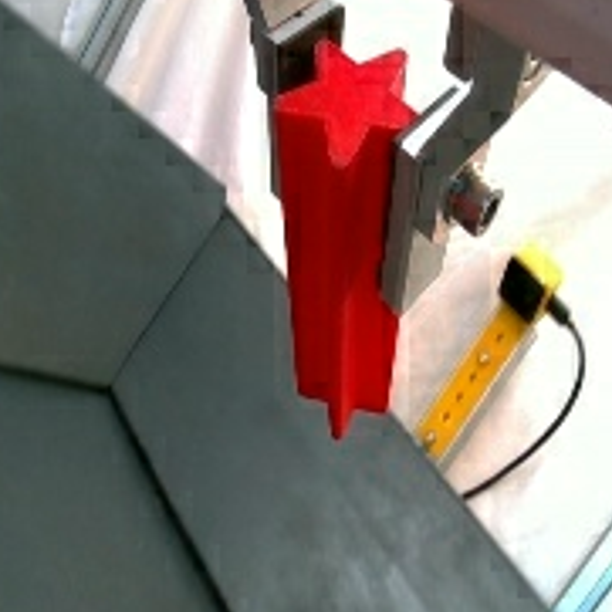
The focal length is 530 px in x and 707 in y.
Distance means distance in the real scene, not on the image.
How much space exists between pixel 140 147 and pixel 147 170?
1.8cm

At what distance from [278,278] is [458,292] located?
0.193 meters

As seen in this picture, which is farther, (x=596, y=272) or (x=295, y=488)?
(x=596, y=272)

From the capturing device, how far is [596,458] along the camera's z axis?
0.492 meters

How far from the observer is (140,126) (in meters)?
0.525

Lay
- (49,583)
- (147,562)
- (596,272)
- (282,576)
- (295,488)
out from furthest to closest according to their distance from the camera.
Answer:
(596,272)
(295,488)
(282,576)
(147,562)
(49,583)

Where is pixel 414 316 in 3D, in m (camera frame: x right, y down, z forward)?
(0.120, 0.009, 0.582)

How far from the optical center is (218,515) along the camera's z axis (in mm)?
419

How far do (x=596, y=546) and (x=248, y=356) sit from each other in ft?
1.143

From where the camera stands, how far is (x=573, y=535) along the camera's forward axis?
1.593ft

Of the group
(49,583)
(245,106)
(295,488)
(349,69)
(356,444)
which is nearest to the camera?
(349,69)

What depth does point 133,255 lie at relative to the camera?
1.664ft

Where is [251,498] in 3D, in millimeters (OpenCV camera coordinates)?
(-44, 118, 430)

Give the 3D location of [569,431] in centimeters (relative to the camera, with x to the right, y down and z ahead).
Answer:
(25.9, 9.2, 50.8)

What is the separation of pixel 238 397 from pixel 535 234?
0.329 m

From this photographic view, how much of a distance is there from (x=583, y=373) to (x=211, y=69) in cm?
62.6

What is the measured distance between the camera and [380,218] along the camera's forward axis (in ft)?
0.421

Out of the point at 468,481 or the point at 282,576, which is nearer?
the point at 282,576

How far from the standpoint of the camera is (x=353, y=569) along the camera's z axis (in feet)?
1.332

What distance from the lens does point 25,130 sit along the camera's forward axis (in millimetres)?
418

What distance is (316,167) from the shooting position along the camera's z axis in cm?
12.4

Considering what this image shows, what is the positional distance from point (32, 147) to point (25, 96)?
0.096 ft
